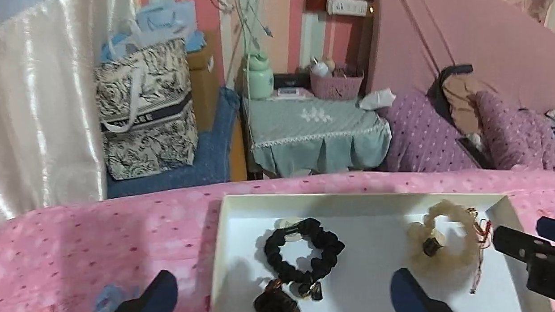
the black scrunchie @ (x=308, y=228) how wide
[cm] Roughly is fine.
Close to 6 cm.

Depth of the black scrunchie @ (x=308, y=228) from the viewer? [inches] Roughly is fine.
Estimated at 10 in.

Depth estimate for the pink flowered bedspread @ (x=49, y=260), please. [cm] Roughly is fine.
21 cm.

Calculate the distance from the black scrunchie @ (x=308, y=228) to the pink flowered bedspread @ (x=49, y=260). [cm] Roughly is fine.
Straight line: 28 cm.

